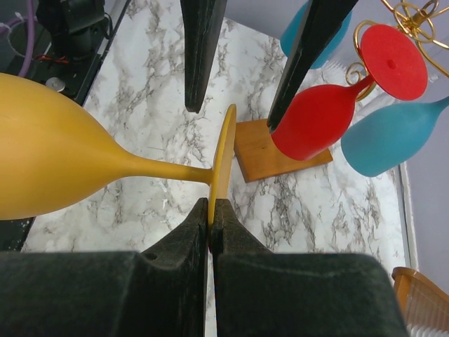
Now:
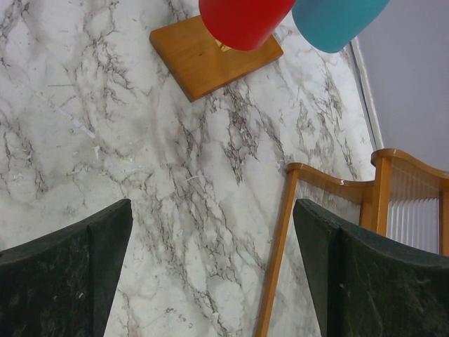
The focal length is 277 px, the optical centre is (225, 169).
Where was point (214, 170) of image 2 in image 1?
hidden
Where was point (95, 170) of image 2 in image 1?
[159, 217]
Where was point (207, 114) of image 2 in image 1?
[256, 195]
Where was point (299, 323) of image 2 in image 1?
out of view
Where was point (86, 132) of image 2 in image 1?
[161, 186]
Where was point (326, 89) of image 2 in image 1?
[367, 198]
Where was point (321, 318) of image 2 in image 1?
on the gripper
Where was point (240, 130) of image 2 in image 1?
[281, 216]
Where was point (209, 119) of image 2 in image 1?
[257, 200]
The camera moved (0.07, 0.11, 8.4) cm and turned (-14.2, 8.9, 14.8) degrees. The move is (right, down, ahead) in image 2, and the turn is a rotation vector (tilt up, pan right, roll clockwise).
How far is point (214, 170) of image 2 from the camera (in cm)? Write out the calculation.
Match in image 1: hidden, so can't triangulate
Depth by eye ≈ 42.5 cm
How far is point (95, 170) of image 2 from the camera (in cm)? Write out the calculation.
Match in image 1: (159, 217)
Lens distortion: small
Corrected for the turn = (159, 217) rotated by (14.2, -8.9, -14.8) degrees = (120, 170)
Disparity in x = 120 − 95 = 25 px
Pixels from centre = 120 − 225 = -105 px
Depth = (focal length × move right − pixels from centre × move ahead) ÷ disparity = (277 × 0.07 − (-105) × 8.4) ÷ 25 = (19.39 − (-882)) ÷ 25 = 901.39 ÷ 25 = 36.1 cm
